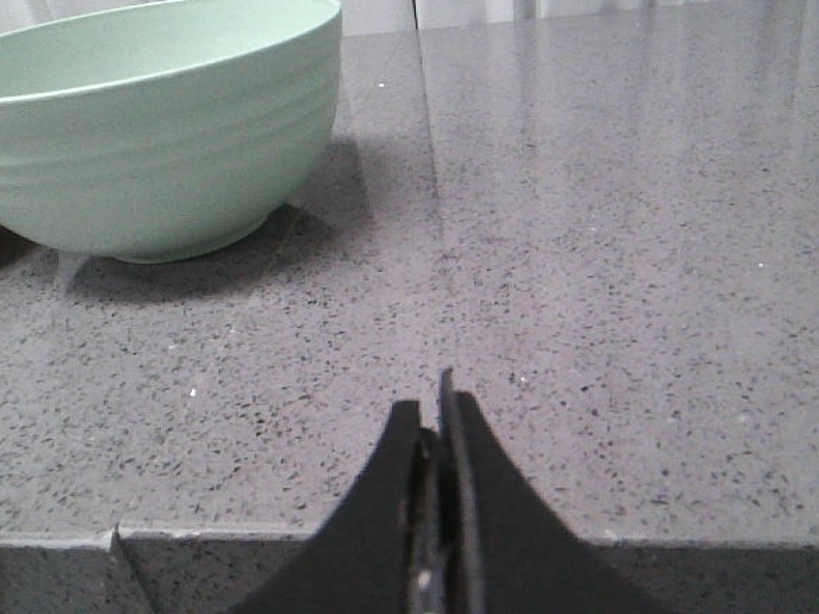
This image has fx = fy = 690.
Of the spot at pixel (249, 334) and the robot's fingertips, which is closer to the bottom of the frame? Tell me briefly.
The robot's fingertips are nearer the bottom of the frame than the spot at pixel (249, 334).
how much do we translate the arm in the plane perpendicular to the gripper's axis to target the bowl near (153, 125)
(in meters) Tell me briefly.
About 0.102 m to the left and 0.029 m up.
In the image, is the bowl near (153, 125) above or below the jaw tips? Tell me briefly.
The bowl near (153, 125) appears above the jaw tips in the image.
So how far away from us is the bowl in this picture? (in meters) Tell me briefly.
It's roughly 0.252 m from the lens.
